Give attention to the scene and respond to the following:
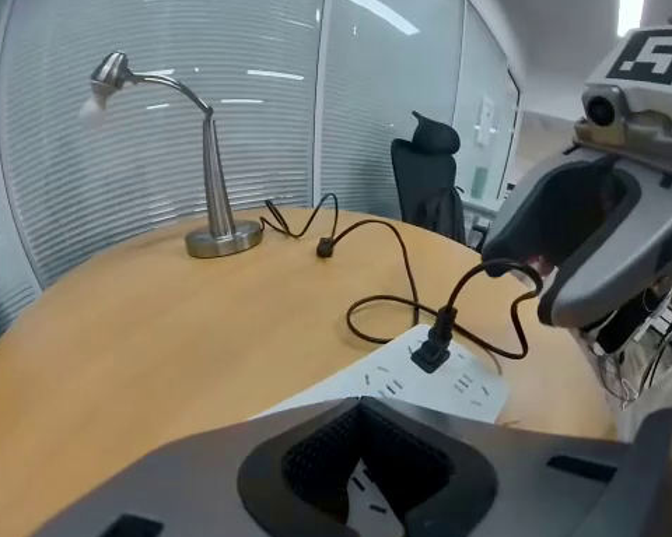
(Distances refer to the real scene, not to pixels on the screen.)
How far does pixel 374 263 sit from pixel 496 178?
300.8 centimetres

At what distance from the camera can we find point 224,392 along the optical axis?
0.14 meters

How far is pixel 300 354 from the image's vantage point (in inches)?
6.73

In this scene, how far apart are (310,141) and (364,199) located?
1.337 ft

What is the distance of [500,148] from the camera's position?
1.99 meters

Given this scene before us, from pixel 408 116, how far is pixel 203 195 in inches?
42.25

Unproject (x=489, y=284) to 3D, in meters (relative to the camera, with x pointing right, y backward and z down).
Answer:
(0.247, -0.290, 0.021)

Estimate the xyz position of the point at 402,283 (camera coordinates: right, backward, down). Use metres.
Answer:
(0.092, -0.283, 0.020)

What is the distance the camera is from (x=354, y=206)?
3.487 ft

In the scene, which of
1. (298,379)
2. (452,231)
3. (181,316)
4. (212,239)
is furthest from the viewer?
(452,231)

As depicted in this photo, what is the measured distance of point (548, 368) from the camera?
13.6 cm

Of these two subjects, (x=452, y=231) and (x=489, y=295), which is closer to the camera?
(x=489, y=295)

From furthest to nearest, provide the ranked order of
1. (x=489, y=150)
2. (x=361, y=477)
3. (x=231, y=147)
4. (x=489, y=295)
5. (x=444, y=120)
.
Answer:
(x=489, y=150) > (x=444, y=120) > (x=231, y=147) > (x=489, y=295) > (x=361, y=477)

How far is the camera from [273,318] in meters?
0.21

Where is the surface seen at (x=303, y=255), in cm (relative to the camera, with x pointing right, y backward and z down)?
(-5.6, -36.2, -2.3)

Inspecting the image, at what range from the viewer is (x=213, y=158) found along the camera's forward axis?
1.100 ft

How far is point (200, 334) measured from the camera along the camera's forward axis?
0.19m

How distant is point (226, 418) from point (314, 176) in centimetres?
89.5

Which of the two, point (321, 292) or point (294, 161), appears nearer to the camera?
point (321, 292)

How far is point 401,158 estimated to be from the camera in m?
0.84

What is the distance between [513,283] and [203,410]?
17.84 inches

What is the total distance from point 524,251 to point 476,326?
0.444 ft
